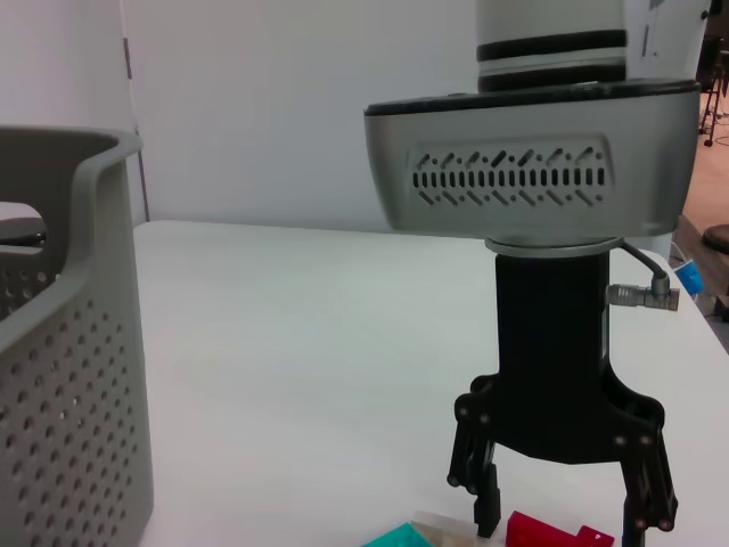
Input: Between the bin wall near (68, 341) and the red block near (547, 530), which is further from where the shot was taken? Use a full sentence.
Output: Comparing the bin wall near (68, 341) and the red block near (547, 530), the more distant object is the red block.
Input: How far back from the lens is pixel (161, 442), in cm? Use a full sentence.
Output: The distance from the camera to pixel (161, 442) is 41.6 cm.
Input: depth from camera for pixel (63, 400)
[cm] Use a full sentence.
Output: The distance from the camera to pixel (63, 400) is 25.1 cm.
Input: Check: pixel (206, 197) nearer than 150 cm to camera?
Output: Yes.
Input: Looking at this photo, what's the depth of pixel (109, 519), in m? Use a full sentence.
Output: Pixel (109, 519) appears at a camera distance of 0.295 m.
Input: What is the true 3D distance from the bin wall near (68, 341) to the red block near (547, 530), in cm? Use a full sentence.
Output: The straight-line distance between the bin wall near (68, 341) and the red block near (547, 530) is 23.1 cm.
